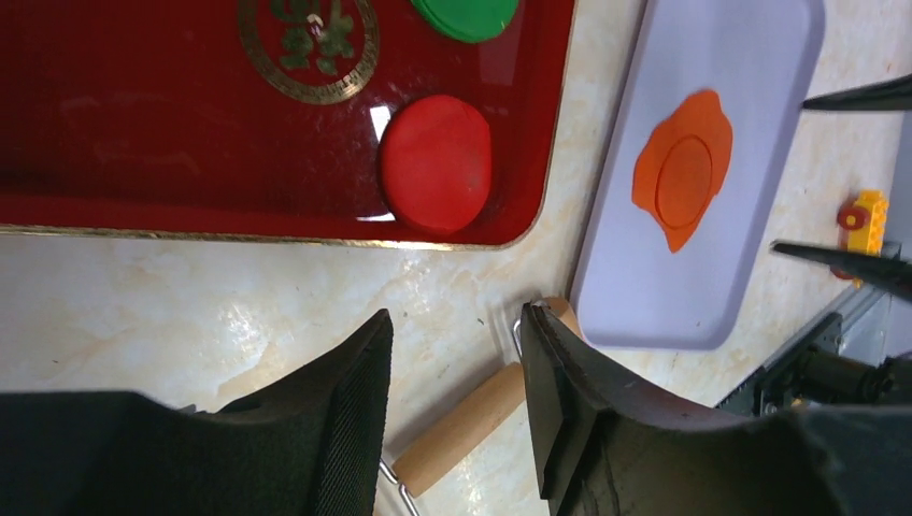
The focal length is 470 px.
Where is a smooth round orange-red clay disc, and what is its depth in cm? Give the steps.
Location: (435, 149)
Endpoints: (436, 95), (436, 232)
Size in the image = 232 - 95 = 137 px
Actual size ≈ 6.2 cm
Distance from the camera = focal length · actual size / size in the image = 470 · 6.2 / 137 = 21.3 cm
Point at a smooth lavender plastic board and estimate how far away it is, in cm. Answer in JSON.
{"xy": [656, 298], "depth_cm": 35.5}
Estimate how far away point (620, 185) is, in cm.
30.2
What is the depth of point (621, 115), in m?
0.287
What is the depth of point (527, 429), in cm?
30.9
